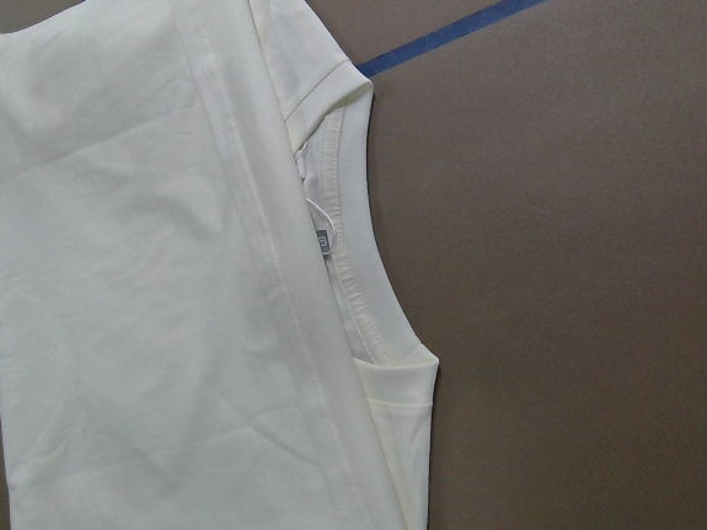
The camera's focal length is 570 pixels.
true distance the spot at <19, 524> to the spot at <400, 290>:
322 mm
the spot at <186, 496>-the spot at <19, 524> closer to camera:
the spot at <186, 496>
depth offset the spot at <212, 169> relative to the spot at <512, 43>:
61 mm
Distance (the spot at <186, 496>, the spot at <199, 112>):
240 mm
the spot at <400, 290> camera range:
312 mm
the spot at <28, 478> camera depth:
402 mm
the spot at <199, 112> camera distance:
371 mm
distance between the spot at <28, 478> and the spot at <512, 43>:
423 mm
